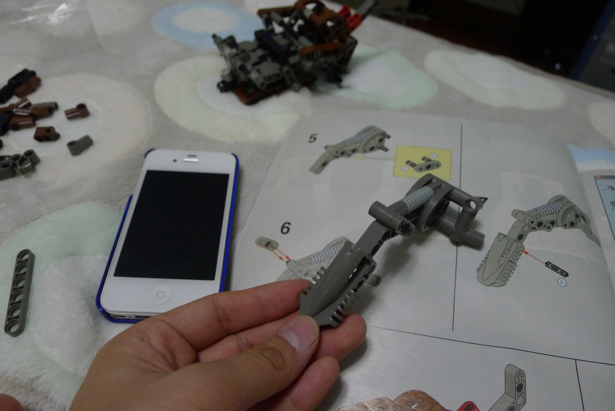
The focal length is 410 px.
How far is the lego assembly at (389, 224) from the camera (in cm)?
19.5
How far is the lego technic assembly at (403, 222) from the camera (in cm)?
19.5
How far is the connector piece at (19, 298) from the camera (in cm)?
20.3
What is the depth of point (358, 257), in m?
0.178
